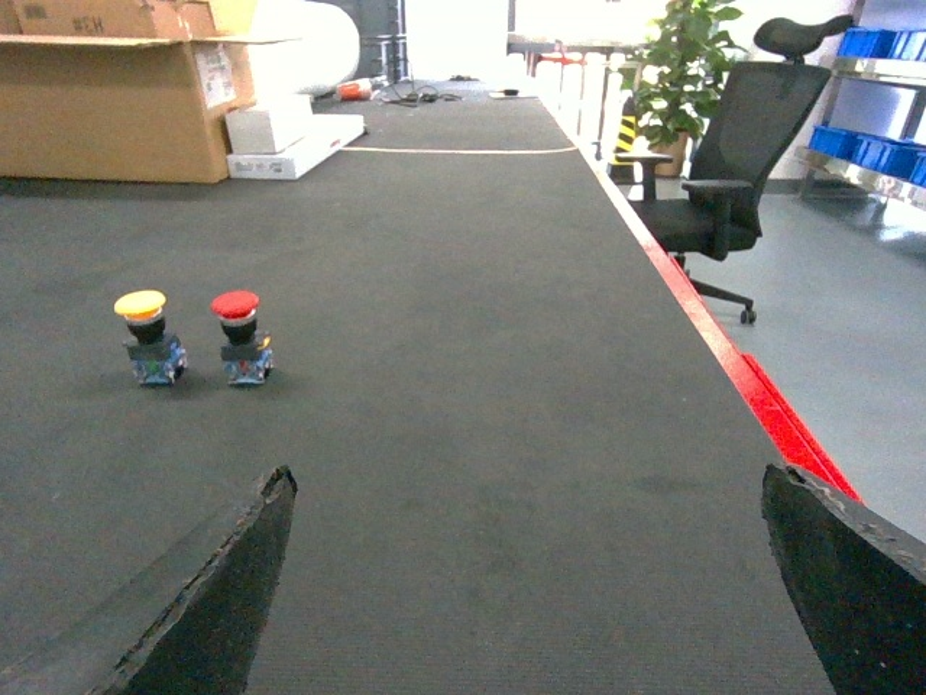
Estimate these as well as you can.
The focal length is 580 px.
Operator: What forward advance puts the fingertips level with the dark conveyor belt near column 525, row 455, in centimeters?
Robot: Estimated 27.1 cm.
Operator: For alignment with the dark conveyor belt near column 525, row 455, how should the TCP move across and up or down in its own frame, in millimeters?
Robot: Go 27 mm to the right and 214 mm down.
